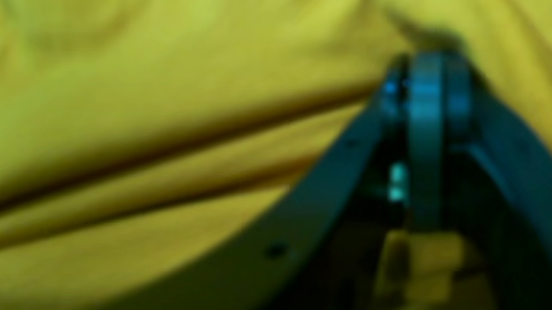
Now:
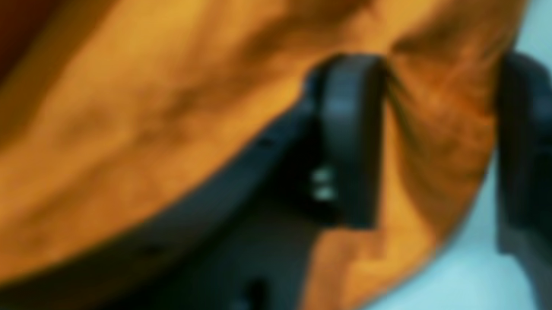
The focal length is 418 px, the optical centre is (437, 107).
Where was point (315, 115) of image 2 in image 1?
on the gripper
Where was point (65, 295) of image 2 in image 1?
on the gripper
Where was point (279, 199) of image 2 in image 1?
on the gripper
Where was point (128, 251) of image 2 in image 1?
on the gripper
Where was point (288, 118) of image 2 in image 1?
on the gripper
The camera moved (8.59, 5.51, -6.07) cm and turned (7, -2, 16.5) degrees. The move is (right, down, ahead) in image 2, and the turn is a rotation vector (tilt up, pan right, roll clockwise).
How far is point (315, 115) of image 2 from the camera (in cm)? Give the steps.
Same point in image 1: it moves with the camera, so can't triangulate
Depth ~ 8.8 cm
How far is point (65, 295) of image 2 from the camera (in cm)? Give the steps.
Same point in image 1: it moves with the camera, so can't triangulate
Depth ~ 4.6 cm
